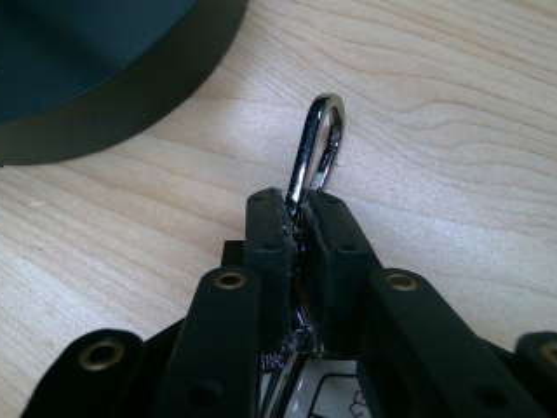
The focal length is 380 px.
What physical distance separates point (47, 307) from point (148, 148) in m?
0.057

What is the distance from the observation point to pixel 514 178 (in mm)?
119

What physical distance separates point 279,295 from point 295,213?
0.025 meters

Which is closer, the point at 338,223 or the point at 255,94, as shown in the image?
the point at 338,223

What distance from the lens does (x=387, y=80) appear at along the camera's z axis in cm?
12.6

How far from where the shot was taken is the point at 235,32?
12.9cm

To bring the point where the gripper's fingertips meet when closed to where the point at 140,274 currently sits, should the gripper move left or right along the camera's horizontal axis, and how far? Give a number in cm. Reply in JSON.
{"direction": "left", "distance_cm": 4.5}

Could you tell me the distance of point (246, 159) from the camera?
0.395ft

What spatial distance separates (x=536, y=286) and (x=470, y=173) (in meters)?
0.037

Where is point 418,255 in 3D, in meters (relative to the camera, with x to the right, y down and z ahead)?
(0.041, 0.014, 0.114)

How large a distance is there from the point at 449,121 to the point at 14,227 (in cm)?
14.3

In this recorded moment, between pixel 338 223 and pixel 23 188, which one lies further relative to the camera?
pixel 23 188

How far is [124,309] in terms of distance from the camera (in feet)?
0.362

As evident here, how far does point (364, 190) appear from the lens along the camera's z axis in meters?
0.118

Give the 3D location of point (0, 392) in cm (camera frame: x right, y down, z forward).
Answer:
(-8.1, 5.3, 10.5)

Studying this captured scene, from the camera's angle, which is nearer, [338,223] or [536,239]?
[338,223]

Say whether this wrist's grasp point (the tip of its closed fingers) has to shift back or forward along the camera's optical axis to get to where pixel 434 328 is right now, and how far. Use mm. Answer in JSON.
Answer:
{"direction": "back", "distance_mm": 53}

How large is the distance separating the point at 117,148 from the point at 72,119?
0.077 ft

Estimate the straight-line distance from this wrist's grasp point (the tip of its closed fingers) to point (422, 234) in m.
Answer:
0.040

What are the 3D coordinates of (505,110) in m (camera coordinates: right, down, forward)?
(0.072, -0.031, 0.124)

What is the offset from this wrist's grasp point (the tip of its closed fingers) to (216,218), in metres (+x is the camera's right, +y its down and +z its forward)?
(-0.023, -0.004, 0.004)

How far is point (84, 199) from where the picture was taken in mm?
118

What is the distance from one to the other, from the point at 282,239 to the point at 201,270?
4.3 cm

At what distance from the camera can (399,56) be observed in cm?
12.8

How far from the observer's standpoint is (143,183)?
11.8cm
